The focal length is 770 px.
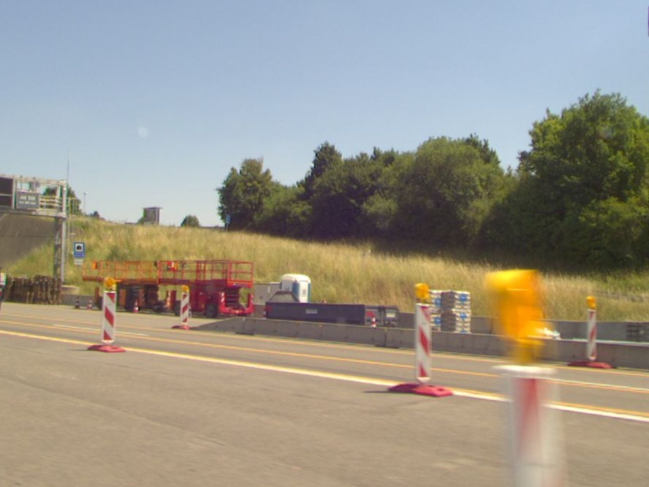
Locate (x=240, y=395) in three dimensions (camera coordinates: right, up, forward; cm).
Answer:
(-115, -201, 1062)

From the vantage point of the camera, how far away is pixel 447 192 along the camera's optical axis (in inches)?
2480

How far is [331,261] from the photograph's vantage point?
174ft

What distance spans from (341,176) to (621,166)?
110 feet

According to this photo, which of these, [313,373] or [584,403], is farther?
[313,373]

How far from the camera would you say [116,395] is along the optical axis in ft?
33.2

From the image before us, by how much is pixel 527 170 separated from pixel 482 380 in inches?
1789

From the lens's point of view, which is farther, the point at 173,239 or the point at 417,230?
the point at 417,230

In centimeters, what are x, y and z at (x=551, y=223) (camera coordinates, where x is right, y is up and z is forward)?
(1526, 129, 5210)

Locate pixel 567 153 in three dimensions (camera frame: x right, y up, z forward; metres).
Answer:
(16.06, 5.73, 51.30)

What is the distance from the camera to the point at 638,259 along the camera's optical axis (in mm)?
46288

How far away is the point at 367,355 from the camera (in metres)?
18.8

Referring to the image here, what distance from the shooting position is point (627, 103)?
5126cm

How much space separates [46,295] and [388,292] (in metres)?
27.3

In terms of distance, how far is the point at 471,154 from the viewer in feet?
210

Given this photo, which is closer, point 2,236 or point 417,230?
point 417,230

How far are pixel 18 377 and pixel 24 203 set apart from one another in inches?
1984

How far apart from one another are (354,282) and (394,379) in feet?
98.8

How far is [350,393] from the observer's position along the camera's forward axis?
11130 millimetres

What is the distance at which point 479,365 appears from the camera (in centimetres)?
1733

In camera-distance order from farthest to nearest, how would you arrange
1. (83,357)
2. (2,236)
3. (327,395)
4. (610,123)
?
(2,236) > (610,123) > (83,357) > (327,395)

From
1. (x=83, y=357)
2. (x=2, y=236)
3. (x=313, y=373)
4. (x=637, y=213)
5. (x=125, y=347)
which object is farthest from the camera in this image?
(x=2, y=236)

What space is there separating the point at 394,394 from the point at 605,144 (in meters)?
46.5
